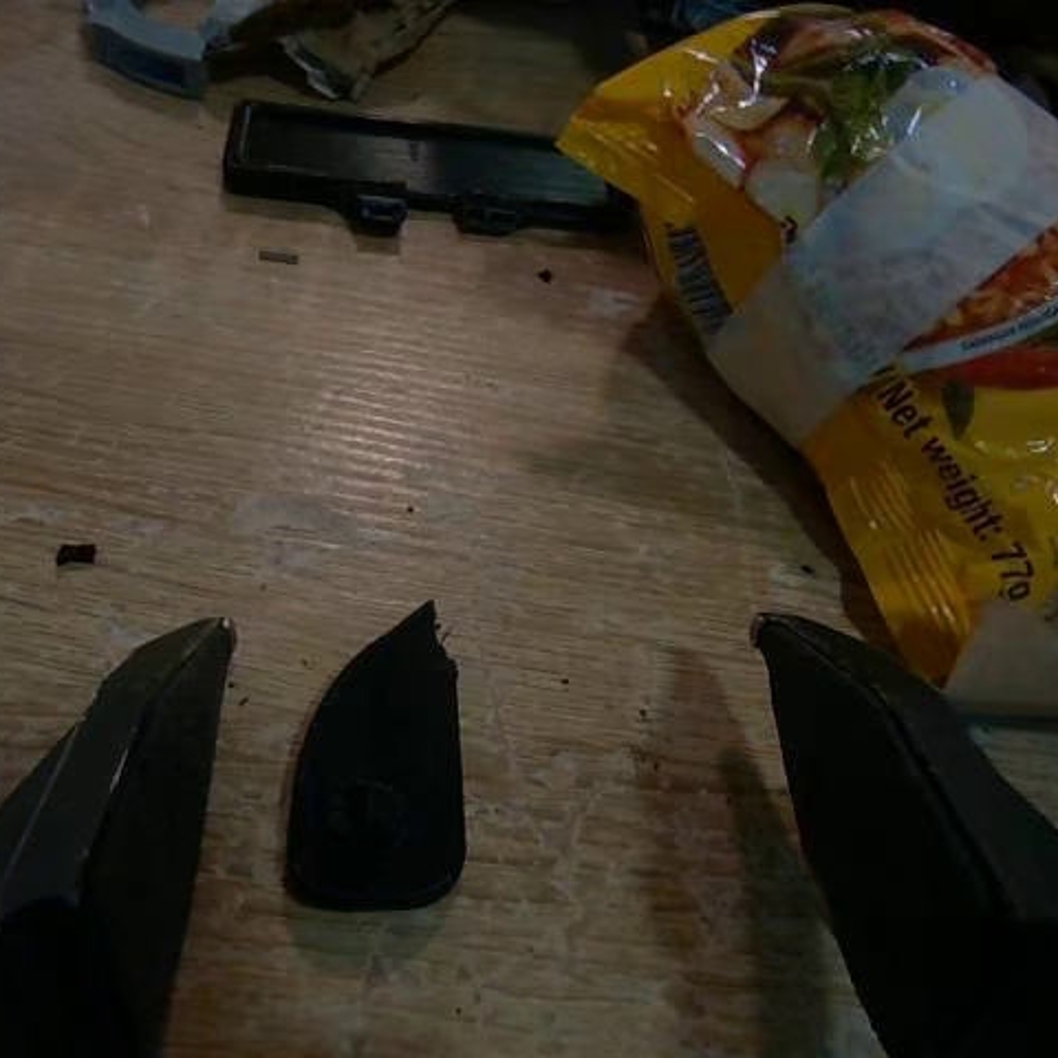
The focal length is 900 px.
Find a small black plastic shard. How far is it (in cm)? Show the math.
Location: (378, 763)
Endpoints: (298, 757), (461, 757)
Apparent span = 461 - 298 = 163 px
Actual span: about 1.9 cm
Distance = focal length * actual span / apparent span = 900 * 1.9 / 163 = 10.5 cm
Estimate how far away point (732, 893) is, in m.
0.106
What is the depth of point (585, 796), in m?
0.111
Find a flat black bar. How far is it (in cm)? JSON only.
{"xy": [417, 164], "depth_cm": 18.9}
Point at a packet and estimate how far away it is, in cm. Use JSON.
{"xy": [913, 331], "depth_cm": 12.7}
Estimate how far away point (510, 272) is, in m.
0.178
